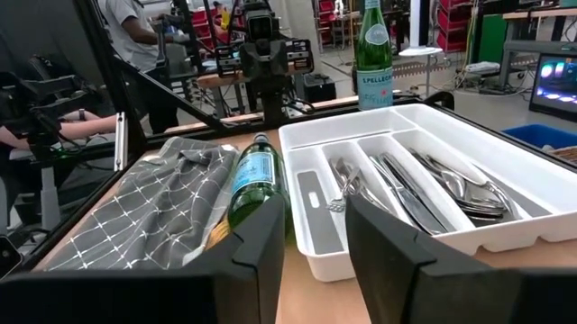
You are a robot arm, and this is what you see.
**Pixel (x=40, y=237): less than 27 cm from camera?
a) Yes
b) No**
b

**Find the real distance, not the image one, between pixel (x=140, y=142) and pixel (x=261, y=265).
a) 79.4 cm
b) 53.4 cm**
a

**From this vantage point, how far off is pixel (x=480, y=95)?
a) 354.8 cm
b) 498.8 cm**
a

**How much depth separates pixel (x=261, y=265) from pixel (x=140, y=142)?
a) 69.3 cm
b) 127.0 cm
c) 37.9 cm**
a

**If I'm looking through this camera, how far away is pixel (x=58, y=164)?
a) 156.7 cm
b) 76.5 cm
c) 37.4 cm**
b

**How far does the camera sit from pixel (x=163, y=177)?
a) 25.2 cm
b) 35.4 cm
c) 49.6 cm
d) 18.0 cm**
c

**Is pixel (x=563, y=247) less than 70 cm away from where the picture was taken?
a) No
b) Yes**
b

